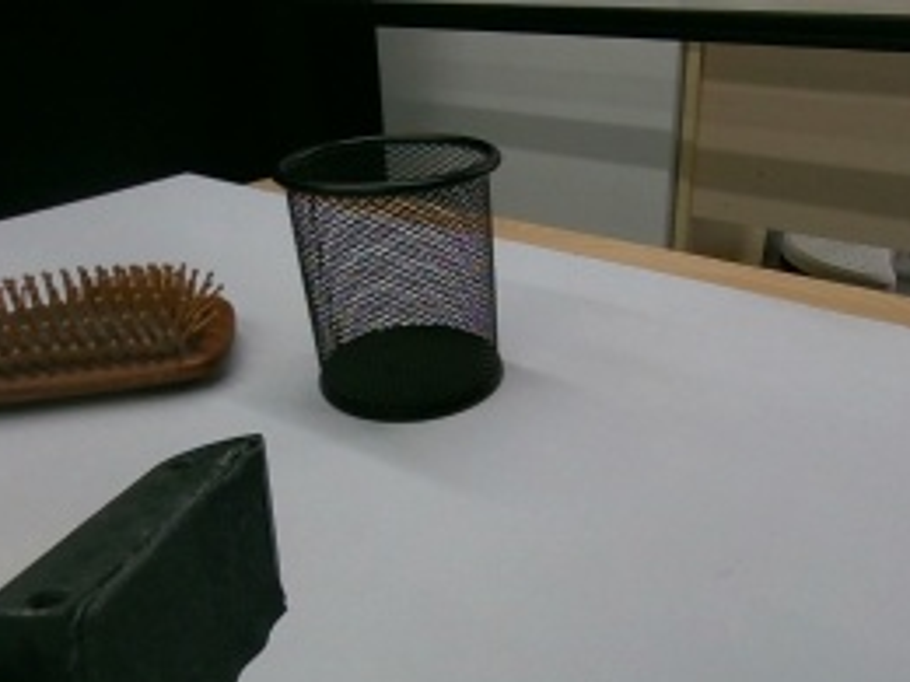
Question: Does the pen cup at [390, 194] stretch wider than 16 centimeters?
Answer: no

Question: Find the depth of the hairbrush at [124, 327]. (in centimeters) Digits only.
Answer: 35.9

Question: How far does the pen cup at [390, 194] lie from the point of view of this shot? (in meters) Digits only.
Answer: 0.273

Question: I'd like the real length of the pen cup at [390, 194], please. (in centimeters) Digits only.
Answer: 12.5

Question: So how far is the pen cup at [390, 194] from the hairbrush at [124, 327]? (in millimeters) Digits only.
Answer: 171

